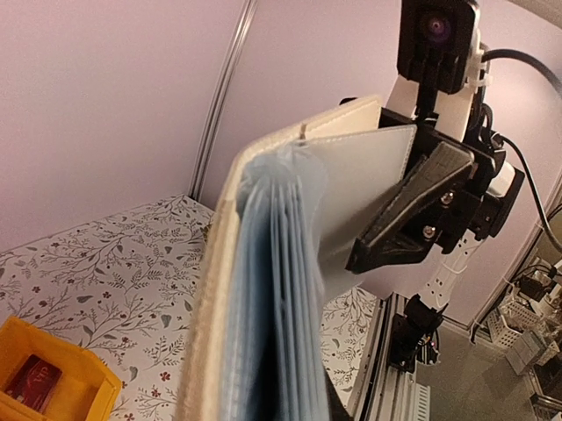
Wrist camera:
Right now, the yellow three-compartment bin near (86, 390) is 16 inches from the gripper tips.
